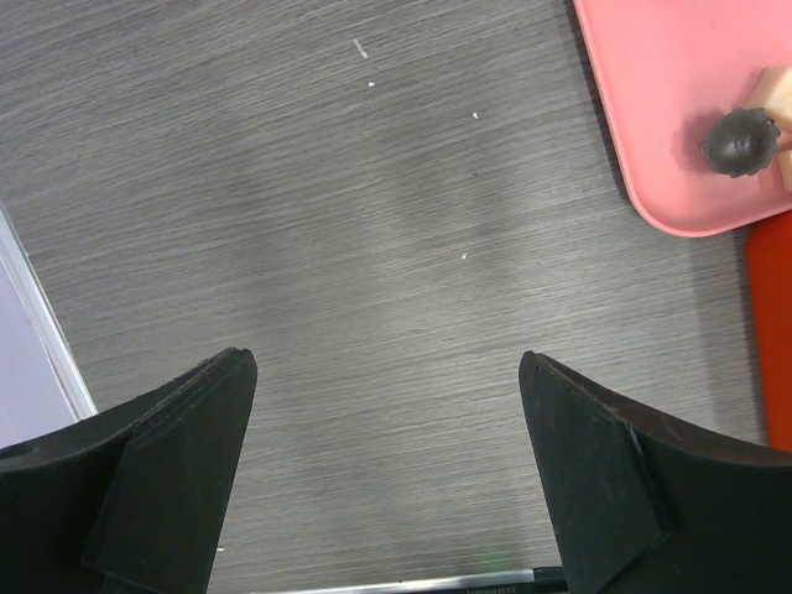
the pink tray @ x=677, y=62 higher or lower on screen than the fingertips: Higher
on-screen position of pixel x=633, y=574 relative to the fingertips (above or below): Below
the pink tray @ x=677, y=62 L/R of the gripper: Right
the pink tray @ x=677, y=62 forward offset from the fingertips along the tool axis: 5.7 inches
